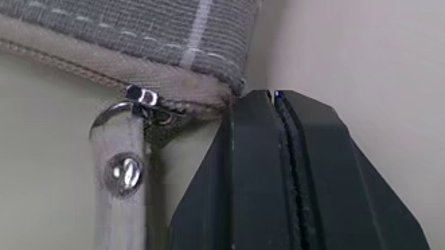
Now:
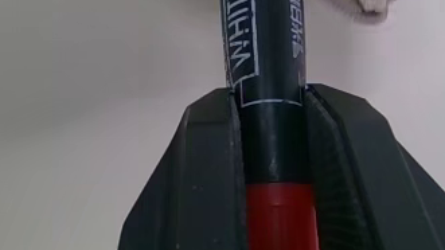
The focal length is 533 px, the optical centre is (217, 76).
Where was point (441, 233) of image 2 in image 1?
on the gripper
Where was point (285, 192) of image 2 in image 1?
moved
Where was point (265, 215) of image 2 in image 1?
moved
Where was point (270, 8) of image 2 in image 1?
moved
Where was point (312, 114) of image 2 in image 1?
on the gripper
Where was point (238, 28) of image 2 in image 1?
moved
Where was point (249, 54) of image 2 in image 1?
moved
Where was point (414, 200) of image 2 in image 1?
on the gripper
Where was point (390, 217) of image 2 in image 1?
on the gripper
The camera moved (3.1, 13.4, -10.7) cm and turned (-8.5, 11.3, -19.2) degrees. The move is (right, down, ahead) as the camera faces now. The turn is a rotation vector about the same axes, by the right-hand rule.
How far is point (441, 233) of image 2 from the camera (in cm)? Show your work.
Match in image 1: it moves with the camera, so can't triangulate
Estimated depth: about 6.1 cm
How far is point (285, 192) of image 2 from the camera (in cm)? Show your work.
Match in image 1: it moved, so can't triangulate
Estimated depth: about 8.8 cm
